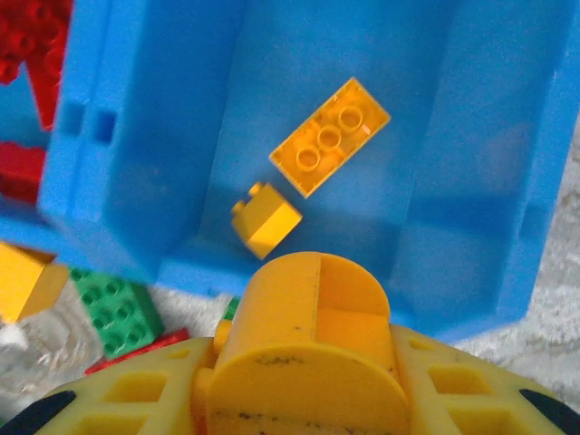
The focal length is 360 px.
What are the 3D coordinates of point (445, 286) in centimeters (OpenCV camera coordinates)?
(6.8, 3.0, 15.4)

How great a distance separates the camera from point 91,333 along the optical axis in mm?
234

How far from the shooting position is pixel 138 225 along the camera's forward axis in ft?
0.466

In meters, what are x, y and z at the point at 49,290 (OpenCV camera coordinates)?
(-0.152, 0.045, 0.220)

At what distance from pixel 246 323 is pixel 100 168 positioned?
0.081 m

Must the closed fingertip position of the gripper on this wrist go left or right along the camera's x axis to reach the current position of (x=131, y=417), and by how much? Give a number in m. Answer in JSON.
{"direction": "left", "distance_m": 0.027}

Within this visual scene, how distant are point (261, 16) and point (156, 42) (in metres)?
0.116

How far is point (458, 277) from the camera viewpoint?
0.146 m

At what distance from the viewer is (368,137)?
0.195 m

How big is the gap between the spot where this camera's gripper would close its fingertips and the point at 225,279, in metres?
0.086

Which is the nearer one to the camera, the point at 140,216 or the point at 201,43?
the point at 140,216

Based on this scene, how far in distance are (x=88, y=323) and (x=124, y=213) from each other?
147mm

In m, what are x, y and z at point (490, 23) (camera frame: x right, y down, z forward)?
(0.096, -0.094, 0.168)

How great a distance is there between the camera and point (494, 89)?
0.151m

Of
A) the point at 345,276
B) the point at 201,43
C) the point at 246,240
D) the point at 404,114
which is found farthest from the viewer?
the point at 404,114

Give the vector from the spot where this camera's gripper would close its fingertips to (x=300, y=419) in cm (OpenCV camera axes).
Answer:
(0.1, -0.1, -3.3)

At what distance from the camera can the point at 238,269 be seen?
0.592 ft

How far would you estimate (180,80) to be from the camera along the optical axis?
0.499 ft

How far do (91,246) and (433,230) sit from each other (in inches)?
6.14

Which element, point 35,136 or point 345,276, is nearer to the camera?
point 345,276

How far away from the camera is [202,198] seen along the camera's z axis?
217mm

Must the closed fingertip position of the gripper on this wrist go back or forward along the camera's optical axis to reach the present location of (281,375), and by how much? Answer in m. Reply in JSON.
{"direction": "back", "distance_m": 0.035}

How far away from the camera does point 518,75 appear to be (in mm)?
135

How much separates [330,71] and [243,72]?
0.054m

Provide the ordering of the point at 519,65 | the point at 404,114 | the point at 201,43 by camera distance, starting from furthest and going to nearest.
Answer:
the point at 404,114, the point at 201,43, the point at 519,65

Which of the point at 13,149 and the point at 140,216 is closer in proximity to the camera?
the point at 140,216

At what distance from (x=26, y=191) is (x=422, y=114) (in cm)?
23.5
